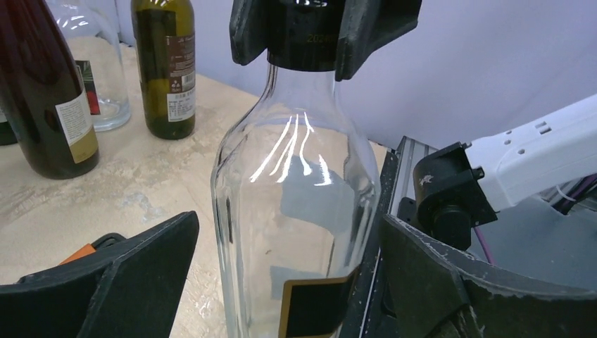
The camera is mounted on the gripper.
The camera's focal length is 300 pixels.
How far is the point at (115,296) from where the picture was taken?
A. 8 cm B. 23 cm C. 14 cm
A
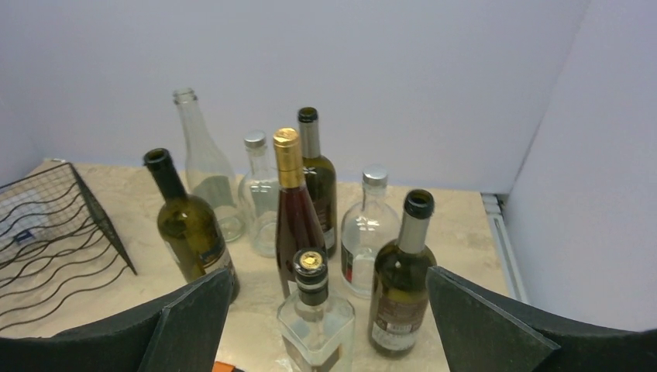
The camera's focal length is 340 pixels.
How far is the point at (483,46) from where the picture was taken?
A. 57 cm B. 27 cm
A
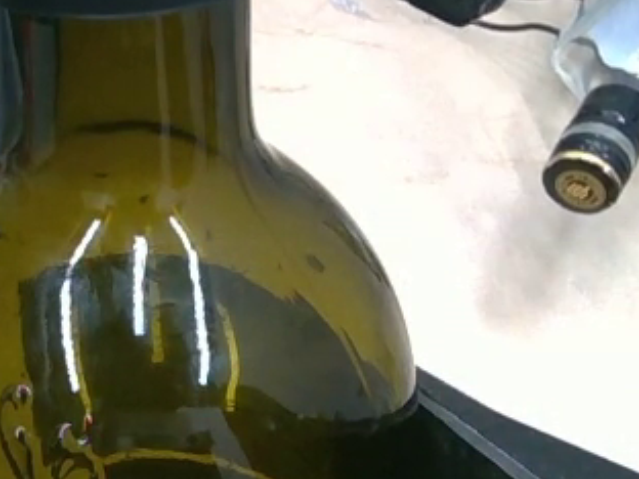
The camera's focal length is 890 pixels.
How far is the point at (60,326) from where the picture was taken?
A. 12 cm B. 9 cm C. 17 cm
B
